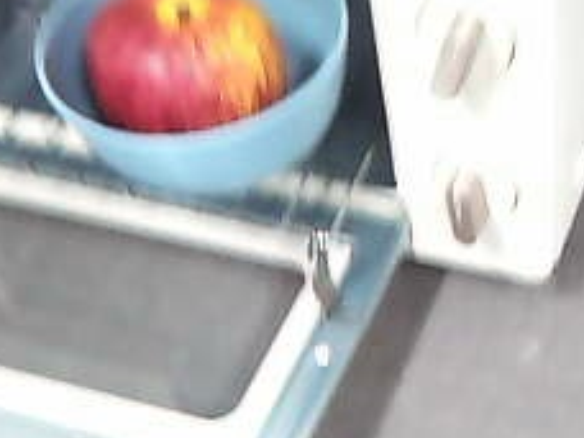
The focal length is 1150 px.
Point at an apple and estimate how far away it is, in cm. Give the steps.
Pixel: (183, 55)
Opposite edges: (85, 55), (285, 55)
Size in the image = 285 - 85 = 200 px
Real size: about 7.4 cm
Distance from the camera = focal length * real size / size in the image = 1150 * 7.4 / 200 = 42.5 cm
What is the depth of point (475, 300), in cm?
53.7
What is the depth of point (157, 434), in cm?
45.0
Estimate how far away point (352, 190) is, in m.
0.50
